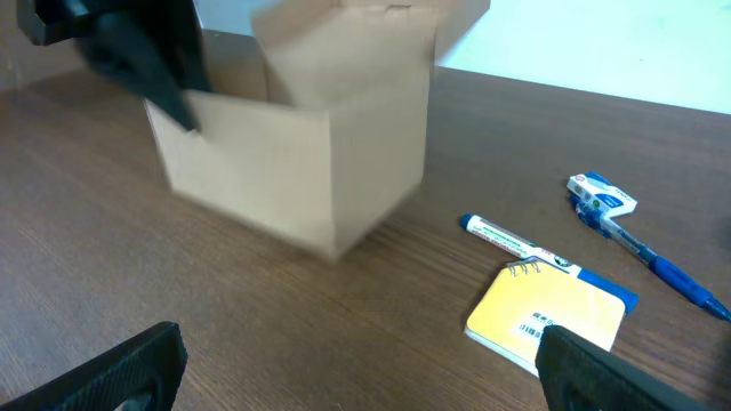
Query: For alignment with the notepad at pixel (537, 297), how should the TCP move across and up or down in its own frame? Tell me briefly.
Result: You'd move 12.2 cm right and 9.5 cm down.
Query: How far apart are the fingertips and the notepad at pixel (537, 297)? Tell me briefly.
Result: 20.6 cm.
